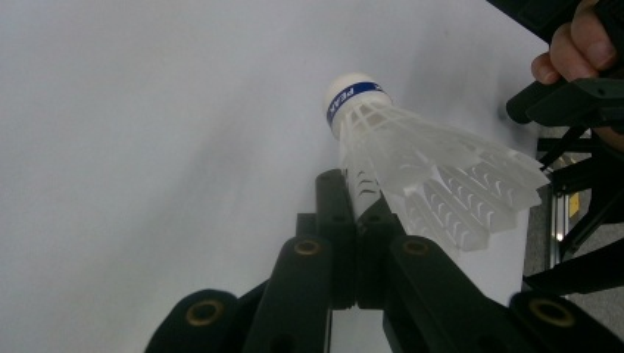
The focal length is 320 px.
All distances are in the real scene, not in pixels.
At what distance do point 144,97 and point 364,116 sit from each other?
0.435ft

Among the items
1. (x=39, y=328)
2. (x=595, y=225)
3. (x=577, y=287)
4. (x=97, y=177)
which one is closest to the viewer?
(x=39, y=328)

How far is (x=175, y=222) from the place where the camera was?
157 millimetres

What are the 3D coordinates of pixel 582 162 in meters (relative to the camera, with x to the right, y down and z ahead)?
(1.001, -0.052, 1.176)

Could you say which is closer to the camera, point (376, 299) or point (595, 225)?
point (376, 299)

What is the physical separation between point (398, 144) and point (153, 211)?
4.81 inches

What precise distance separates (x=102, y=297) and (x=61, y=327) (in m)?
0.017

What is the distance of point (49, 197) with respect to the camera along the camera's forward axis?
0.144 m

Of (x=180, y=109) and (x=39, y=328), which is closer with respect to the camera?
(x=39, y=328)

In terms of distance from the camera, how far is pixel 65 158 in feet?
0.498

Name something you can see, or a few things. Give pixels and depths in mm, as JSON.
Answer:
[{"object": "shuttlecock", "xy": [411, 155], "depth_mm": 96}]

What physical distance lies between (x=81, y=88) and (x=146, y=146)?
4.6 cm

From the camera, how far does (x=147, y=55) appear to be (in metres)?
0.186

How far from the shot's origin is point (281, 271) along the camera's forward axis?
0.065 metres

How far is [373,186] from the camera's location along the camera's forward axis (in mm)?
96

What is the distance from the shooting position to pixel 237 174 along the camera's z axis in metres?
0.176

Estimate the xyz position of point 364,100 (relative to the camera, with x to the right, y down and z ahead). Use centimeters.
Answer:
(1.8, -2.6, 10.9)

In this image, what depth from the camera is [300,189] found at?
0.185 metres
